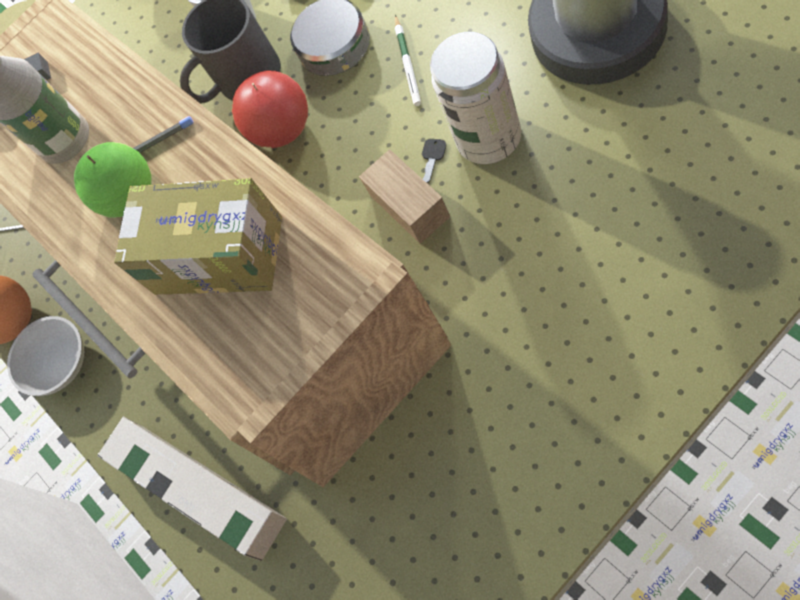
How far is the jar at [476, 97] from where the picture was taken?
Somewhere near 33.2 inches.
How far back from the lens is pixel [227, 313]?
Depth: 30.0 inches.
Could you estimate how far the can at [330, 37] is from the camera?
It's roughly 40.1 inches from the lens.
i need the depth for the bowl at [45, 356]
Around 39.1 inches.
